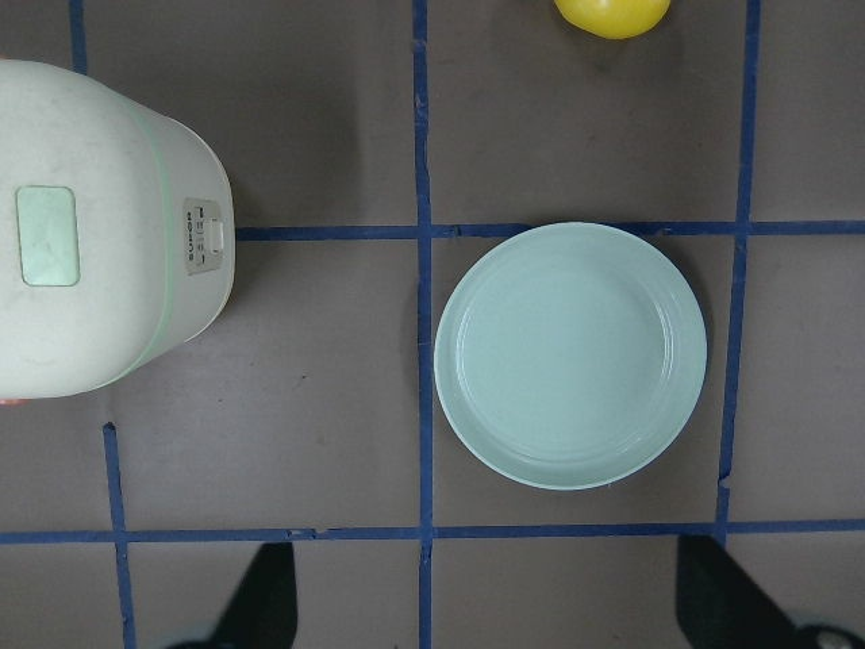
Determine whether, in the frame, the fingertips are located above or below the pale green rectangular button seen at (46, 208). below
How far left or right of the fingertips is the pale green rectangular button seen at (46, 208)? 19 cm to the left
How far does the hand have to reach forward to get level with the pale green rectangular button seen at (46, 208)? 13 cm
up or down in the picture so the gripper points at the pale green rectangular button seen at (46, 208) up
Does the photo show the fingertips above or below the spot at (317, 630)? above
